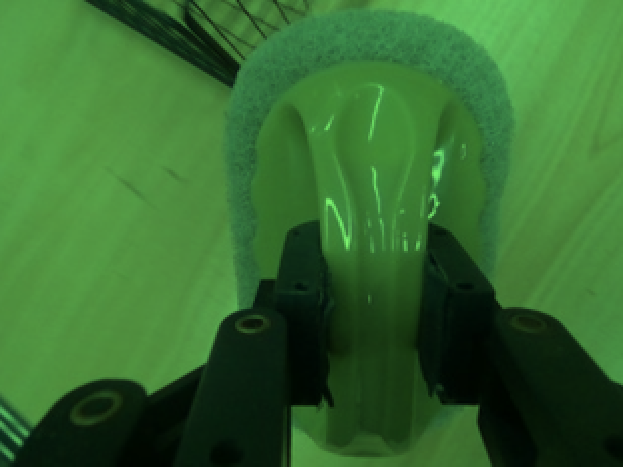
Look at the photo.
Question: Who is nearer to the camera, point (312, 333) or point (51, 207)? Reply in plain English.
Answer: point (312, 333)

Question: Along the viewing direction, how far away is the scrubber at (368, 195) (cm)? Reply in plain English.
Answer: Approximately 8.5 cm.

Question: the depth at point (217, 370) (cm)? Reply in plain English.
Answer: Approximately 6.2 cm.

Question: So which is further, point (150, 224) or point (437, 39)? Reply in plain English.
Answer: Probably point (150, 224).

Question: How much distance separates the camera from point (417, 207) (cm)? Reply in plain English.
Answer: Point (417, 207) sits about 8.4 cm away.

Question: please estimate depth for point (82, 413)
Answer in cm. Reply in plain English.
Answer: The camera is 5.8 cm from point (82, 413).

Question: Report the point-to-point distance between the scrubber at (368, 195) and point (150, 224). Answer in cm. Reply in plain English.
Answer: ~17.5 cm

